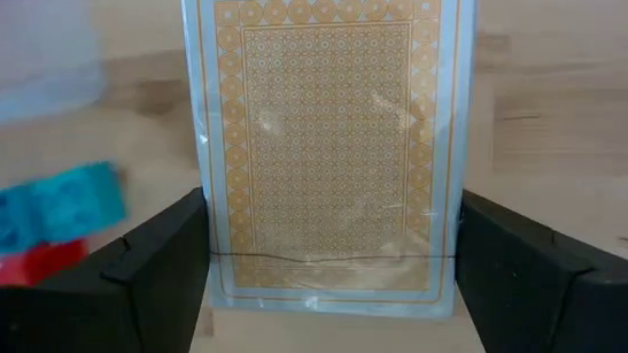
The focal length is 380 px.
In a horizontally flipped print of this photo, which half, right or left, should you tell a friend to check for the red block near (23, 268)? Right.
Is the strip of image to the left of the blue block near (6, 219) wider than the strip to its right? No.
